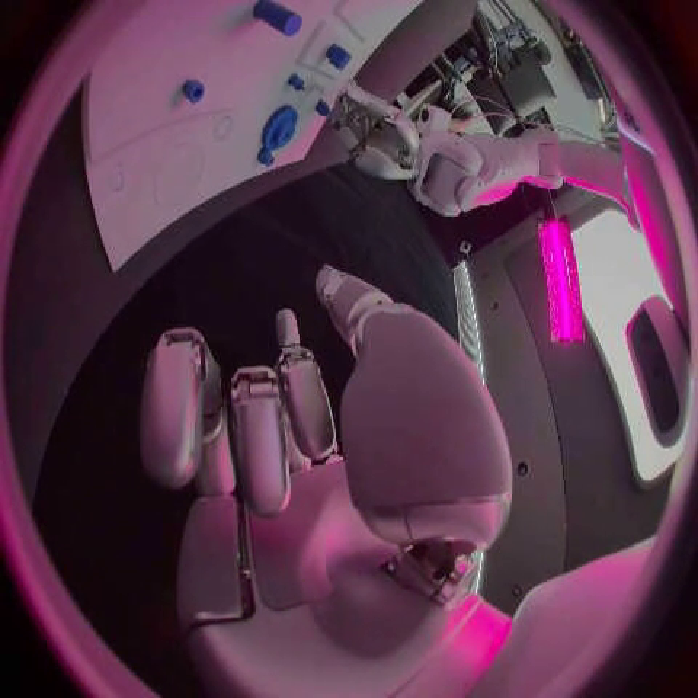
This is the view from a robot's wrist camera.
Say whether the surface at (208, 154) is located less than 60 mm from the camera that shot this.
no
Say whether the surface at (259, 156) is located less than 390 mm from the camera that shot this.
yes
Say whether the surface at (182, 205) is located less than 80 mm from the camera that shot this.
no
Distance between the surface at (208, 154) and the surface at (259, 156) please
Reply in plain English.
Taking depth into account, the surface at (208, 154) and the surface at (259, 156) are 9.8 cm apart.
